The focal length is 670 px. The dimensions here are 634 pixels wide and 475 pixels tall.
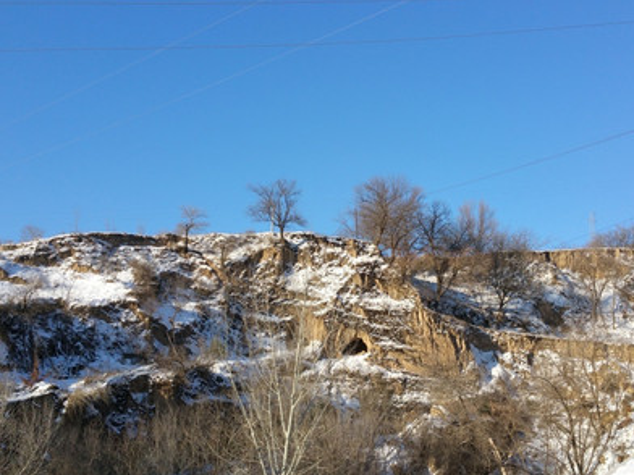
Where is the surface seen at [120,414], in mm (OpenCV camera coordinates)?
(-9649, 8734, 33099)

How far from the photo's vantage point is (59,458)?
1070 inches

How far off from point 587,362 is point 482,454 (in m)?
9.25

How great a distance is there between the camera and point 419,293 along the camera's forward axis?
1864 inches

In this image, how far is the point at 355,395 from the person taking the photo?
1434 inches

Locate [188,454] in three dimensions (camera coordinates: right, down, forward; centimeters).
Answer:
(-576, 979, 3004)

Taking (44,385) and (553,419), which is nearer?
(553,419)

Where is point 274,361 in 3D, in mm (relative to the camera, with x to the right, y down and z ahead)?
(-883, 2578, 13848)

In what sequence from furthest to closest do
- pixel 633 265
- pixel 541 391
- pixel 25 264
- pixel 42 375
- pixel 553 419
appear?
pixel 633 265 > pixel 25 264 > pixel 42 375 > pixel 541 391 > pixel 553 419

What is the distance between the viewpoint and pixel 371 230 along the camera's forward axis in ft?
187

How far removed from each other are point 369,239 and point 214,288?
52.2 feet

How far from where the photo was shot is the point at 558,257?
2340 inches

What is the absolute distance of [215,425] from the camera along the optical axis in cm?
2982

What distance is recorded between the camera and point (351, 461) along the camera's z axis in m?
26.3

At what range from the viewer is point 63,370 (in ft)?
120

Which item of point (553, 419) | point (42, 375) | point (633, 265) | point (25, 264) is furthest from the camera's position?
point (633, 265)

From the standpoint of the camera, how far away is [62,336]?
38592mm

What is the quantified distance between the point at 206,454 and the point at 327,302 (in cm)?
1771

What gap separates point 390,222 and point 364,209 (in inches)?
112

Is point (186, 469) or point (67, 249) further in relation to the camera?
point (67, 249)

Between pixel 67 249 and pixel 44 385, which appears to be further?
pixel 67 249

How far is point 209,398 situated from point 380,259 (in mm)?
18515

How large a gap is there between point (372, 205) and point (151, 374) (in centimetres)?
2709
